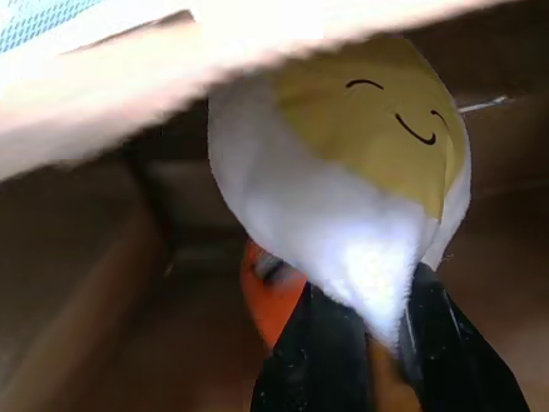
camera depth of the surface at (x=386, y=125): 8 cm.
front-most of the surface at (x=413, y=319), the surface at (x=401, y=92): The surface at (x=413, y=319).
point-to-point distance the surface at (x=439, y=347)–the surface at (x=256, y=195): 4 cm.
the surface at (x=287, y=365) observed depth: 7 cm.
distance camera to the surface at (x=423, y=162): 8 cm.
